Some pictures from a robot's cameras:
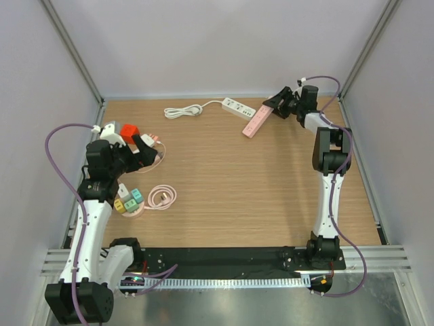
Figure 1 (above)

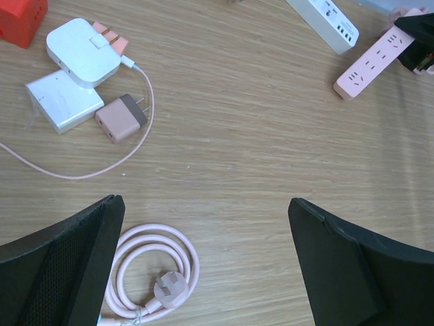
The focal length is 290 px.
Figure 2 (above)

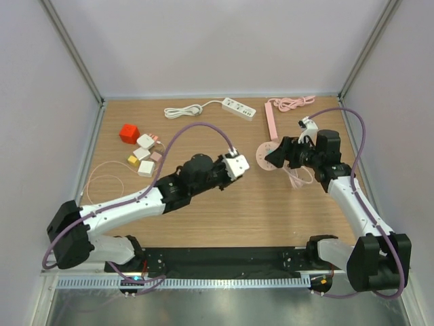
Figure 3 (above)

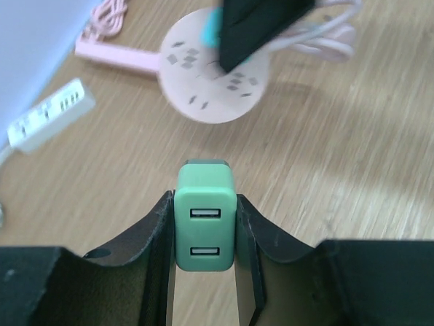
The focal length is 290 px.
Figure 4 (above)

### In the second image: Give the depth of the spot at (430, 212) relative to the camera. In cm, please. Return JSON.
{"value_cm": 59.6}

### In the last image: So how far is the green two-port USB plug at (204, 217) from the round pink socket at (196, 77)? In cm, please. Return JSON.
{"value_cm": 16.3}

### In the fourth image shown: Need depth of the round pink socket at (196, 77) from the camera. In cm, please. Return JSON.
{"value_cm": 25.0}

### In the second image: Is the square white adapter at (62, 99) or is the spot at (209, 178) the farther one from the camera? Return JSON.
{"value": "spot at (209, 178)"}

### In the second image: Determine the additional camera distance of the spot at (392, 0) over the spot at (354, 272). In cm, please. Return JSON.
{"value_cm": 57.5}

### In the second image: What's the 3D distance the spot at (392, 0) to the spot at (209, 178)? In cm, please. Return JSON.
{"value_cm": 63.0}

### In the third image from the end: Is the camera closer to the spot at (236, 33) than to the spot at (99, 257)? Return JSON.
{"value": false}

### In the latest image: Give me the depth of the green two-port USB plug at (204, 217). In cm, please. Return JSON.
{"value_cm": 11.9}

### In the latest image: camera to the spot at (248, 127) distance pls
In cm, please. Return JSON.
{"value_cm": 39.6}

